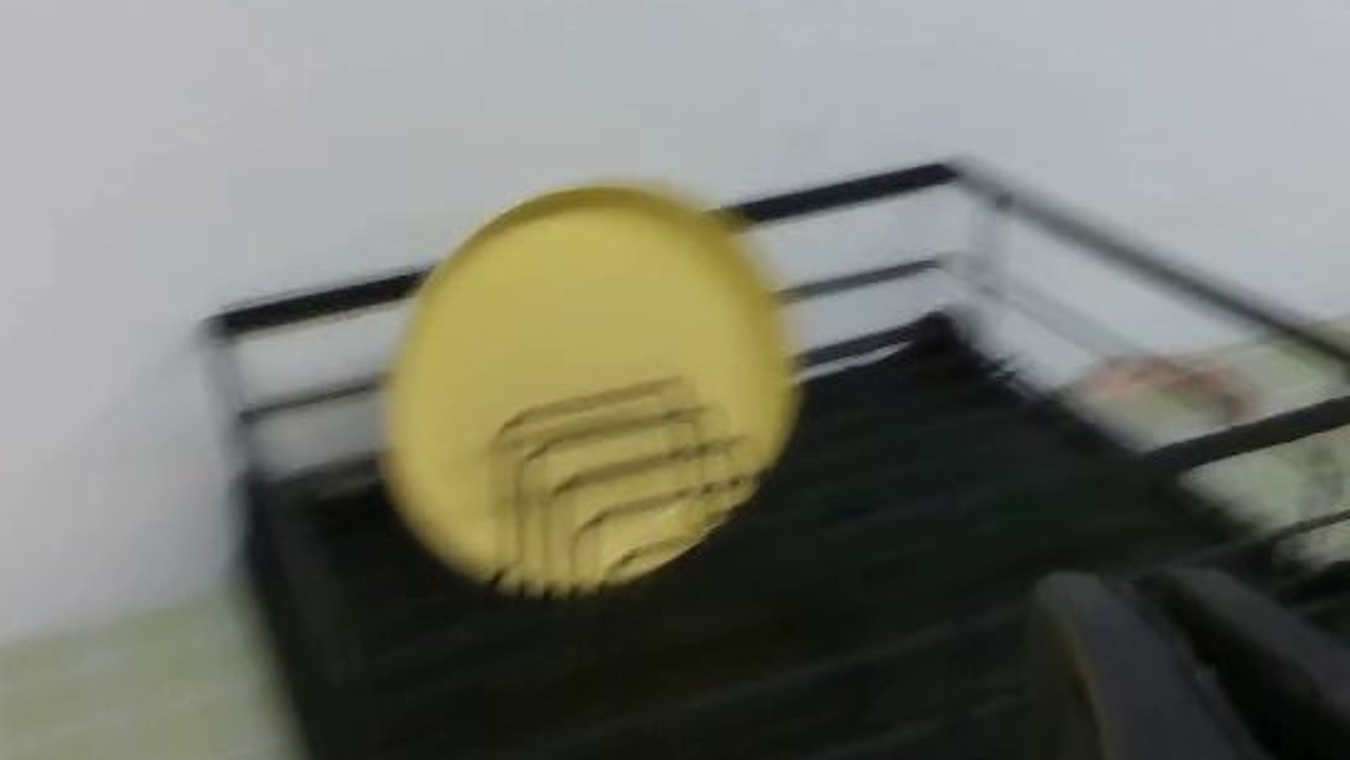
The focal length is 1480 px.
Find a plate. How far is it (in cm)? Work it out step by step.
Location: (588, 387)
Endpoints: (384, 396), (797, 382)
Apparent size = √((797 - 384)² + (396 - 382)²) = 413 px
True size ≈ 19.6 cm
Distance = focal length × true size / apparent size = 1480 × 19.6 / 413 = 70.2 cm
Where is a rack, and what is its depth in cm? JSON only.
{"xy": [859, 200], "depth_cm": 84.5}
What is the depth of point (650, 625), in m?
0.675
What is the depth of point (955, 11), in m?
0.806
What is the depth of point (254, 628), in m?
0.727
